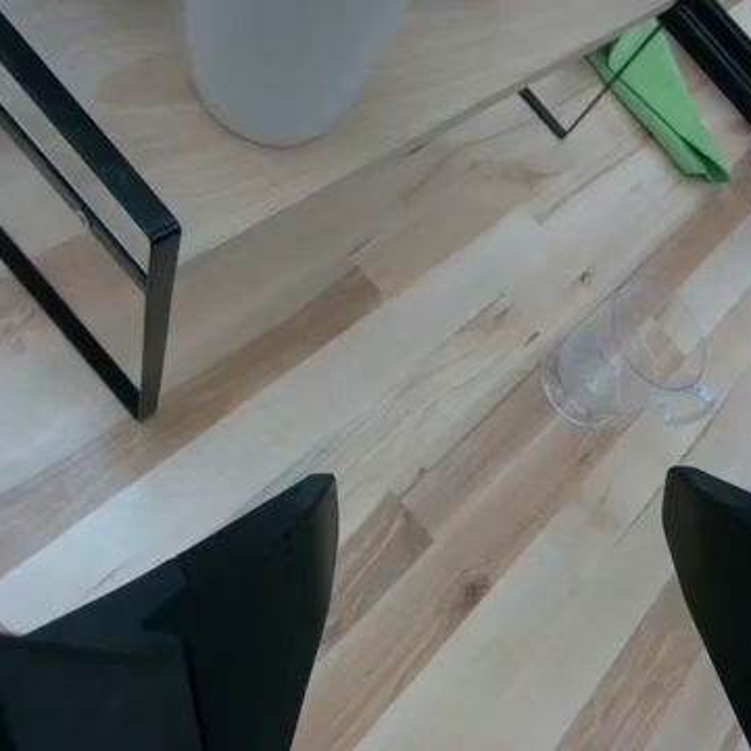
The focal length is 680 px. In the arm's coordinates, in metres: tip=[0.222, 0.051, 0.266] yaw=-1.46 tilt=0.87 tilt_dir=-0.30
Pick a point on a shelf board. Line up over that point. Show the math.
Shelf board: pixel (478, 49)
Going straight down, the gripper lands at: (220, 629)
Offset right in the image ~ 0.067 m
Offset up in the image ~ 0.266 m
Image right, in the arm's axes = (cos(yaw), sin(yaw)) = (cos(-1.46), sin(-1.46)) = (0.111, -0.994)
Image up, in the arm's axes = (-sin(yaw), cos(yaw)) = (0.994, 0.111)
Move = offset right * image right + offset up * image up = 0.067 * (0.111, -0.994) + 0.266 * (0.994, 0.111) = (0.272, -0.037) m
New position = tip + move = (0.222, 0.051) + (0.272, -0.037) = (0.494, 0.014) m
Length of the move = sqrt(0.272**2 + (-0.037)**2) = 0.275 m
Lined up already (within 0.02 m)? 0.275 >= 0.02, so no
